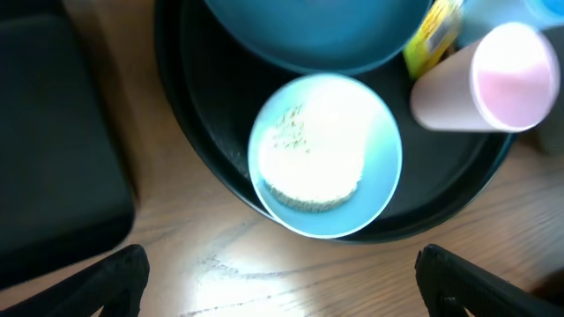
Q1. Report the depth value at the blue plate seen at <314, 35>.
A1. 0.251 metres

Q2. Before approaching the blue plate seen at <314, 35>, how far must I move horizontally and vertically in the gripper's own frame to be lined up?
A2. right: 0.026 metres, then up: 0.059 metres

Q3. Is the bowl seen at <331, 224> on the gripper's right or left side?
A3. right

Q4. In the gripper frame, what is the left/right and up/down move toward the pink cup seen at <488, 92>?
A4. right: 0.148 metres, then up: 0.025 metres

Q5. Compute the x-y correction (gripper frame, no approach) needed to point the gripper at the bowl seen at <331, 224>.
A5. right: 0.038 metres, then down: 0.073 metres

